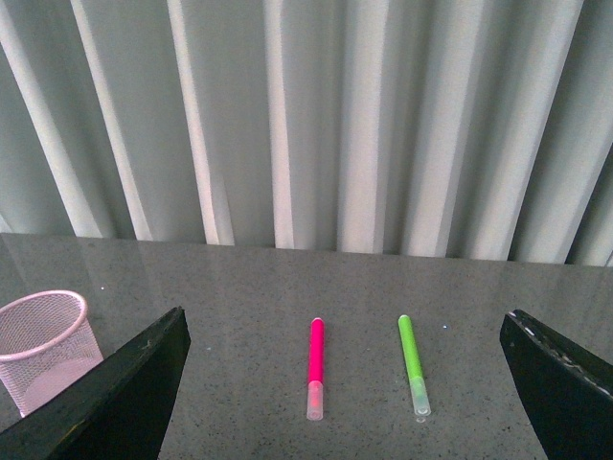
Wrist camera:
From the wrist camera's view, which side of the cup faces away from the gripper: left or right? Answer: Left
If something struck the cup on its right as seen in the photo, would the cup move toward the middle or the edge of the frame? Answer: The edge
